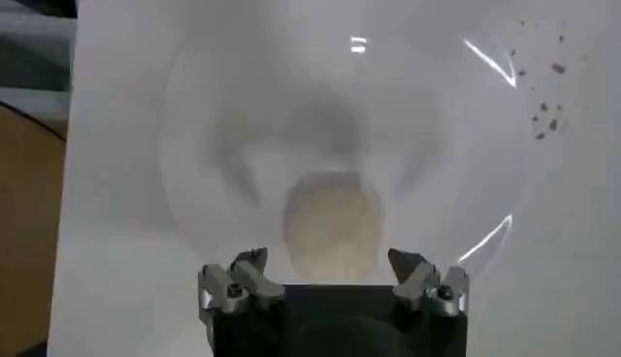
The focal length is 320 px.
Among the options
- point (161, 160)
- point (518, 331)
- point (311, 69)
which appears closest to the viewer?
point (161, 160)

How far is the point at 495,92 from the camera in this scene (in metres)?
0.298

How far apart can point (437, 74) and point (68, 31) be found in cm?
86.0

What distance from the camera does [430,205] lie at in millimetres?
305

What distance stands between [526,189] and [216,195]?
29.9cm

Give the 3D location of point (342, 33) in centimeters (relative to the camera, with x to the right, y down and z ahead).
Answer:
(2.4, -13.4, 28.5)

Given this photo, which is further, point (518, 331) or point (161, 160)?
point (518, 331)

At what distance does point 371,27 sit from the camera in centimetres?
28.7

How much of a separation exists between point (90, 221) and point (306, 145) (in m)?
0.194

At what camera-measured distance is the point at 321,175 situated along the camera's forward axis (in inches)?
11.47

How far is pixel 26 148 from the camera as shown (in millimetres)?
974

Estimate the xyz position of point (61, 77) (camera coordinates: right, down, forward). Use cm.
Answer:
(-63.6, -27.1, 79.9)

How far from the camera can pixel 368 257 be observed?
29.6 centimetres

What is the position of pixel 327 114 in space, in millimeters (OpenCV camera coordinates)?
(12, -63, 291)

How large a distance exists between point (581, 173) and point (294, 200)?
0.976 ft

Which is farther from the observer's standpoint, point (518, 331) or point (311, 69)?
point (518, 331)

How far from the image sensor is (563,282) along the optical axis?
32.6 cm

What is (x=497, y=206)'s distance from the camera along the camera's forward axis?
31.2cm

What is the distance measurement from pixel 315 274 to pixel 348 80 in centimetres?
17.8

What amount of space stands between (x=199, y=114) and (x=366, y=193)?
0.525ft

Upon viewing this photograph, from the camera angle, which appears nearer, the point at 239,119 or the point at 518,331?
the point at 239,119

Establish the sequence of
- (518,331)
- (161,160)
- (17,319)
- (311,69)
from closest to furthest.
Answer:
(161,160)
(311,69)
(518,331)
(17,319)

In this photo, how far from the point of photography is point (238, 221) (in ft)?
0.910
